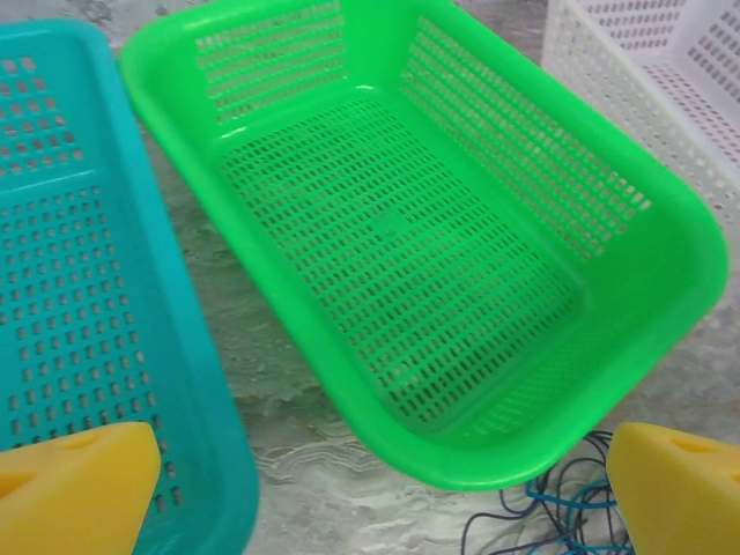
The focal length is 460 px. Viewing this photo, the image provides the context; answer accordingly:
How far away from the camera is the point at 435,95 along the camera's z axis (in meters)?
0.410

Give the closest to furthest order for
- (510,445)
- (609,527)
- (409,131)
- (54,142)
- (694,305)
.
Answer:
(510,445) < (694,305) < (609,527) < (54,142) < (409,131)

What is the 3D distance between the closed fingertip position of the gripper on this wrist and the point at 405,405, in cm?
20.9

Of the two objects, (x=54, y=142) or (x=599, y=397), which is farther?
(x=54, y=142)

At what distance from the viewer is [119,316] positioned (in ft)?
0.994

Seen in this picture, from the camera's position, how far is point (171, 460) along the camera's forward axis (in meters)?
0.261

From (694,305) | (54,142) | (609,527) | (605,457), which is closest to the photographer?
(694,305)

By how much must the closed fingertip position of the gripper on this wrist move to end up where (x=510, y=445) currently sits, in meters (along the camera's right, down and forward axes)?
(0.058, 0.039, 0.107)

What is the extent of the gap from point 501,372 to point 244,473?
0.197m

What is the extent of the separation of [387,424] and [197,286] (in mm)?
196

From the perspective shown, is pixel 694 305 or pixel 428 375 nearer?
pixel 694 305

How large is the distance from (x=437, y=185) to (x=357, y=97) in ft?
0.421

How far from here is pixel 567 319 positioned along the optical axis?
0.341 metres

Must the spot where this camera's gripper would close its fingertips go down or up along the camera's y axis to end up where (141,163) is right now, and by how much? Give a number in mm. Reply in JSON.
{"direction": "up", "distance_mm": 97}

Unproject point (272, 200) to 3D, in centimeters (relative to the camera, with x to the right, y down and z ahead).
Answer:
(-8.4, -6.3, 36.7)

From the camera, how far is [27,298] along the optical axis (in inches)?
11.88

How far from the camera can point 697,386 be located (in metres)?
0.329

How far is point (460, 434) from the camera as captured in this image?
0.282 metres

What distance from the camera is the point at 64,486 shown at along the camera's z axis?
68 millimetres

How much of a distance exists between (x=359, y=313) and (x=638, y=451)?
24.9 cm

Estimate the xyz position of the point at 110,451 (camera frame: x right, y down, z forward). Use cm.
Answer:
(-4.7, 3.1, 7.9)

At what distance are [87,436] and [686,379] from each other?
378 mm

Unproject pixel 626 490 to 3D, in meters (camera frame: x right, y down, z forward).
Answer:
(0.049, 0.042, 0.088)

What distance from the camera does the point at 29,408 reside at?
0.268 meters

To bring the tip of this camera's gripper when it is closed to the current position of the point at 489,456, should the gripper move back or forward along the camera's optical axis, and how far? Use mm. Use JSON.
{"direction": "forward", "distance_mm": 102}

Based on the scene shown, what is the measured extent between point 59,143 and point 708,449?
0.415 meters

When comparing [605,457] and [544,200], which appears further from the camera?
[544,200]
